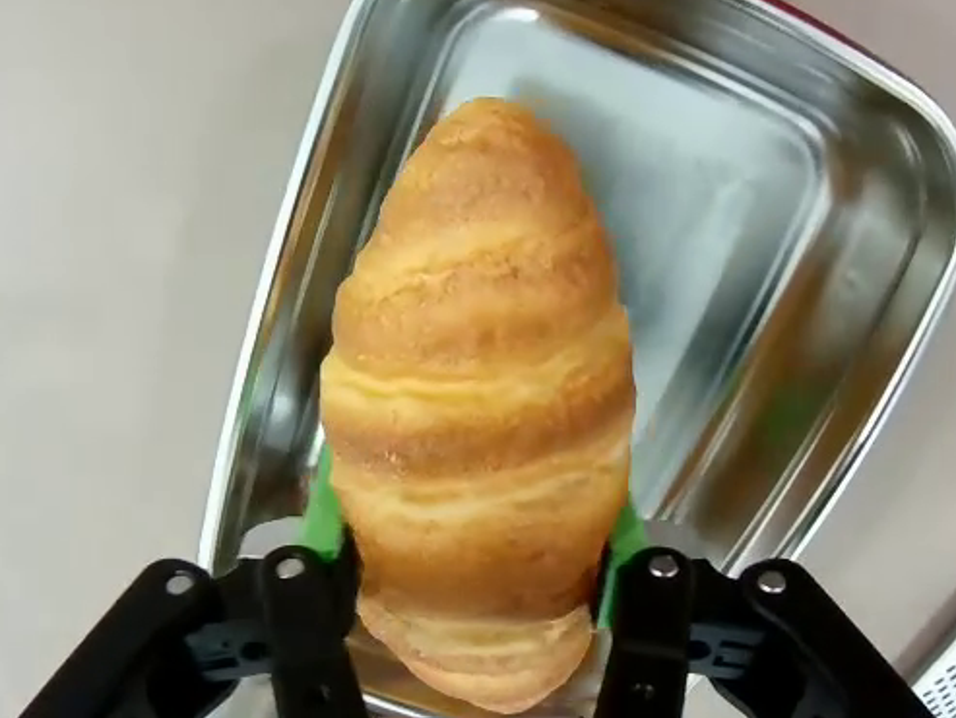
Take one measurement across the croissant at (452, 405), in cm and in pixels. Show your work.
Physical size ≈ 5.2 cm
Edges: (320, 405), (633, 405)
Apparent size = 633 − 320 = 313 px
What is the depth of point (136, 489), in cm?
22.0
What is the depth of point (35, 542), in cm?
23.8
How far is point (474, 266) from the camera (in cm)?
10.3
